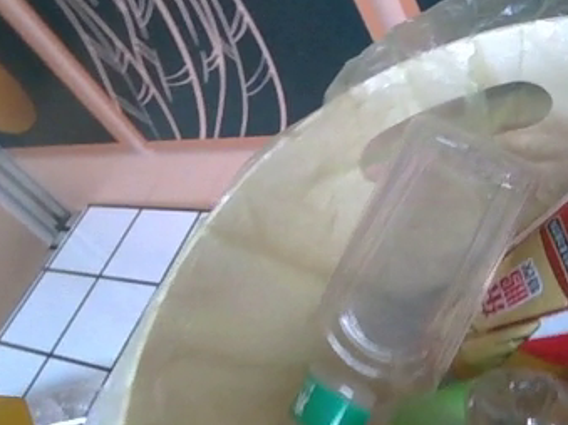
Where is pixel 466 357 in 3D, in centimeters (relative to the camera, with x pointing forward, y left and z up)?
(28.9, -8.1, -6.4)

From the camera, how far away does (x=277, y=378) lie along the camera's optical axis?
0.291 meters

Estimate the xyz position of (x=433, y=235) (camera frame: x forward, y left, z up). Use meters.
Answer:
(0.267, -0.061, -0.009)

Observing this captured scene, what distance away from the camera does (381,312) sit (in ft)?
0.860

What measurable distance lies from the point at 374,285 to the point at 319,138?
6.6cm

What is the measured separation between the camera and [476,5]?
260 mm

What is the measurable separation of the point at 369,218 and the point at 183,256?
8.1 centimetres

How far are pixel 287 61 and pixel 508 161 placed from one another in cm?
28.1

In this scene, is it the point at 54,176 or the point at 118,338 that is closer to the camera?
the point at 118,338

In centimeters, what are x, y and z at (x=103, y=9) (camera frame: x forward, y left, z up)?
(55.2, 14.8, 16.8)

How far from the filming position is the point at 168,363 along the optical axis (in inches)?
9.61

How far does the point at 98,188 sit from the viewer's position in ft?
2.757

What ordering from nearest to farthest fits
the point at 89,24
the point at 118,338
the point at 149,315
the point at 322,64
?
the point at 149,315, the point at 322,64, the point at 89,24, the point at 118,338

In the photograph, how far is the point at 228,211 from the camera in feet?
0.882

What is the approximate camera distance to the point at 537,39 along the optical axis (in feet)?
0.831

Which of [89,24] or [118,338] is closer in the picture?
[89,24]

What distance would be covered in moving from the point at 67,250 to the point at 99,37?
34.6 centimetres

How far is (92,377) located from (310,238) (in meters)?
0.466

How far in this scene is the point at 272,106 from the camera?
0.571m

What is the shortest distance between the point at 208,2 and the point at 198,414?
341mm

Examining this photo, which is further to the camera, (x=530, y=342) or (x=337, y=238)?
(x=337, y=238)

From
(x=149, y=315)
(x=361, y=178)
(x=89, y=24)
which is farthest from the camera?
(x=89, y=24)

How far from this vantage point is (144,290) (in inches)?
28.89
